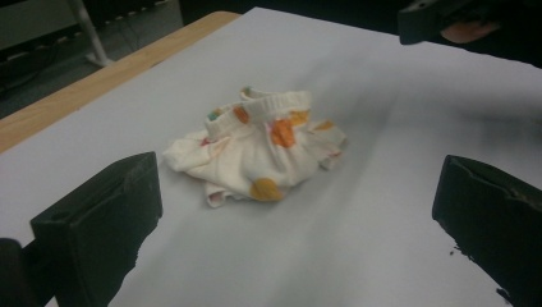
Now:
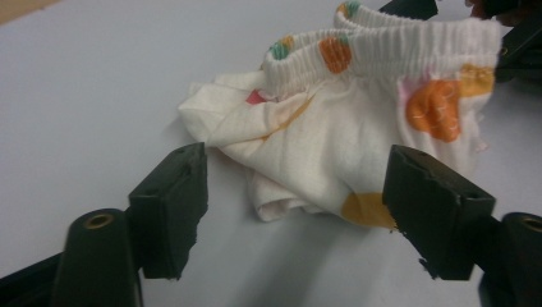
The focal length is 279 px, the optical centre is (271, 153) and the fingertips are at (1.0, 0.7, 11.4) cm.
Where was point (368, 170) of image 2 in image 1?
[258, 169]
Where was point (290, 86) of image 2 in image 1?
[222, 133]
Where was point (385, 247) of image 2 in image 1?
[282, 212]
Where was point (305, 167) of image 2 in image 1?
[229, 173]
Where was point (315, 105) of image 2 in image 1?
[232, 141]
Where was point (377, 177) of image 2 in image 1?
[261, 171]
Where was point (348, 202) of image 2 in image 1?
[252, 188]
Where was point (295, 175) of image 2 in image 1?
[224, 178]
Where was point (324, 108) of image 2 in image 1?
[237, 142]
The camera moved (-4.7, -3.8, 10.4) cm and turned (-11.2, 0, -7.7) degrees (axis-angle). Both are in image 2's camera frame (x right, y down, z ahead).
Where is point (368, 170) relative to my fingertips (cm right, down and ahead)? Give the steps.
Match in image 1: (258, 169)
Lens distortion: small
With the camera's turn undone = (258, 169) rotated by (11.2, 0, 7.7) degrees = (260, 112)
Disparity in x = 260 − 368 = -108 px
Pixels from centre = 260 − 271 = -11 px
Depth = (focal length × move right − pixels from centre × move ahead) ÷ disparity = (279 × (-4.7) − (-11) × 10.4) ÷ (-108) = (-1311.3 − (-114.4)) ÷ (-108) = -1196.9 ÷ (-108) = 11.1 cm
Right of the camera = (x − centre x) × depth ÷ focal length = (368 − 271) × 11.1 ÷ 279 = 3.9 cm
Down from the camera = (y − centre y) × depth ÷ focal length = (170 − 153) × 11.1 ÷ 279 = 0.7 cm
From the fingertips = (right, down, depth) − fingertips = (3.9, 0.7, 11.1) − (1.0, 0.7, 11.4) = (2.9, 0.0, -0.3) cm
Between the fingers? maybe
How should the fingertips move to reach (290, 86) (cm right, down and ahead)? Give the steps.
Match in image 1: (222, 133)
Lens distortion: small
With the camera's turn undone = (222, 133) rotated by (11.2, 0, 7.7) degrees = (227, 70)
Disparity in x = 227 − 290 = -63 px
Pixels from centre = 227 − 271 = -44 px
Depth = (focal length × move right − pixels from centre × move ahead) ÷ disparity = (279 × (-4.7) − (-44) × 10.4) ÷ (-63) = (-1311.3 − (-457.6)) ÷ (-63) = -853.7 ÷ (-63) = 13.6 cm
Right of the camera = (x − centre x) × depth ÷ focal length = (290 − 271) × 13.6 ÷ 279 = 0.9 cm
Down from the camera = (y − centre y) × depth ÷ focal length = (86 − 153) × 13.6 ÷ 279 = -3.3 cm
From the fingertips = (right, down, depth) − fingertips = (0.9, -3.3, 13.6) − (1.0, 0.7, 11.4) = (-0.1, -4.0, 2.2) cm
Between the fingers? no
